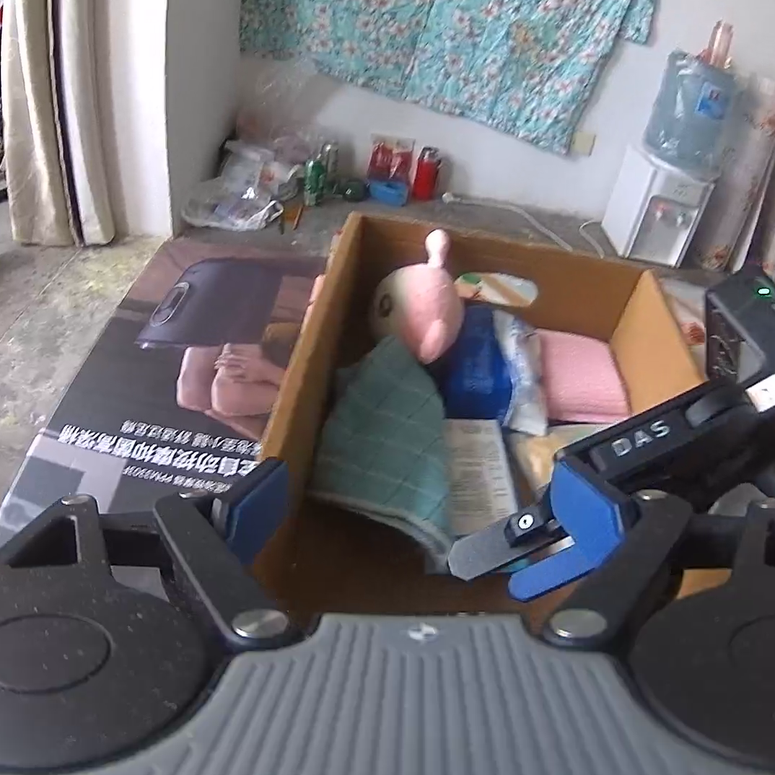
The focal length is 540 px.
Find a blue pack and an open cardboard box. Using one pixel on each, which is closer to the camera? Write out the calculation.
Blue pack: at (478, 369), depth ≈ 44.7 cm
Open cardboard box: at (301, 383), depth ≈ 31.1 cm
Compare the depths: 31.1 < 44.7
Answer: open cardboard box
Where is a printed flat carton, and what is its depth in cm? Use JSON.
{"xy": [185, 354], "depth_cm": 53.9}
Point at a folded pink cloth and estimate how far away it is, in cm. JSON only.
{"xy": [582, 379], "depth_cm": 48.0}
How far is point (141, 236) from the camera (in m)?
1.46
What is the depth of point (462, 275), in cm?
51.1
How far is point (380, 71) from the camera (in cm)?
167.9
